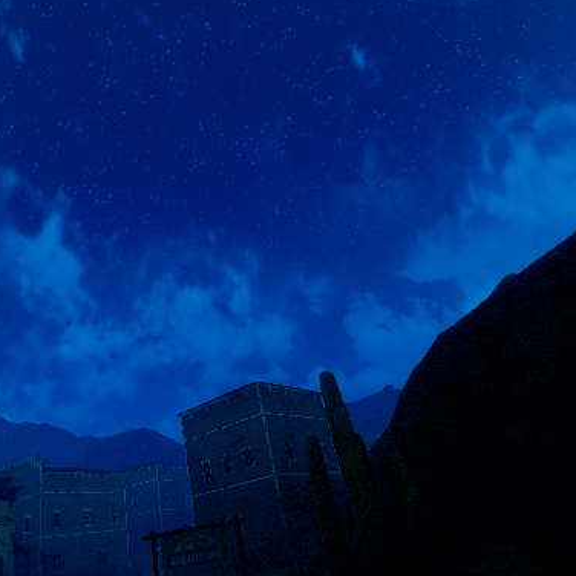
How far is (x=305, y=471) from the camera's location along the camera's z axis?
34.6m

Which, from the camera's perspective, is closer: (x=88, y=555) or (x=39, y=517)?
(x=39, y=517)

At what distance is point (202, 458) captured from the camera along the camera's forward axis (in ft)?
117

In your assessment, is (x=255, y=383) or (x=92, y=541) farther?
(x=92, y=541)

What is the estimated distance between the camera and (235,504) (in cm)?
3301

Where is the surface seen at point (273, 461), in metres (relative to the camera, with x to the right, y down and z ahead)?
(-1.16, 11.45, 32.15)

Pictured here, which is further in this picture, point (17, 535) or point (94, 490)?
point (94, 490)

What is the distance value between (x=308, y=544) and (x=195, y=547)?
15886 mm

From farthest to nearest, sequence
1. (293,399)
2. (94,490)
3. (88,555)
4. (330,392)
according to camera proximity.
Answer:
(94,490) → (88,555) → (293,399) → (330,392)

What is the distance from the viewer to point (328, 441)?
38.6m

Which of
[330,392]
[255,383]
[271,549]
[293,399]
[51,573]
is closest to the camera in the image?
[330,392]

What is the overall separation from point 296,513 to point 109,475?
32.3 m

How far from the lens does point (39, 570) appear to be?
42.8 metres

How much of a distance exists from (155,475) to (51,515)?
23349mm

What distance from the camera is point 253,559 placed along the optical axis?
85.6 ft

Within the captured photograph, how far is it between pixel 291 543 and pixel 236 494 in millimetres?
4936

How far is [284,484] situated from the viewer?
1262 inches

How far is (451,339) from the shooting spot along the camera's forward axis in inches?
532

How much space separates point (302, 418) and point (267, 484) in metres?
6.37

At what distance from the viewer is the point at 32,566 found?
43363 mm

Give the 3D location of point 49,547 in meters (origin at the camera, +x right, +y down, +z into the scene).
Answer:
(-23.20, 25.47, 44.58)

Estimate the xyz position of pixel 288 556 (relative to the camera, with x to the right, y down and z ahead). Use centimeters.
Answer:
(-16, 1638, 3004)

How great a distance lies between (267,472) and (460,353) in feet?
75.2
